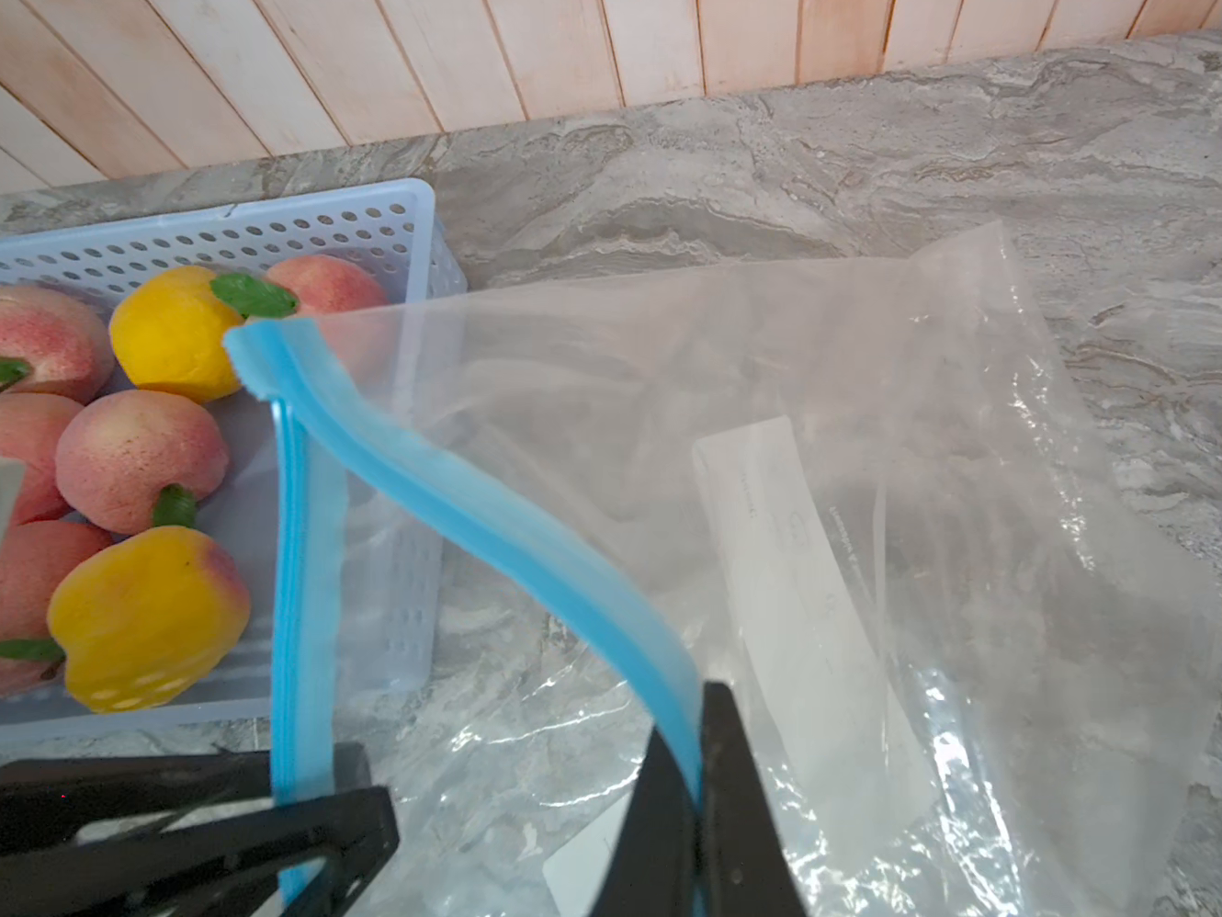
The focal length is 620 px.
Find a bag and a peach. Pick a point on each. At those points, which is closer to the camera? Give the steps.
Bag: pixel (998, 700), depth ≈ 29.0 cm
Peach: pixel (141, 443), depth ≈ 32.3 cm
Depths: 29.0 < 32.3
Closer: bag
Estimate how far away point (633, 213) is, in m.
0.445
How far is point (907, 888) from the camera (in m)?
0.261
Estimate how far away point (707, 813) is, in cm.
6.8
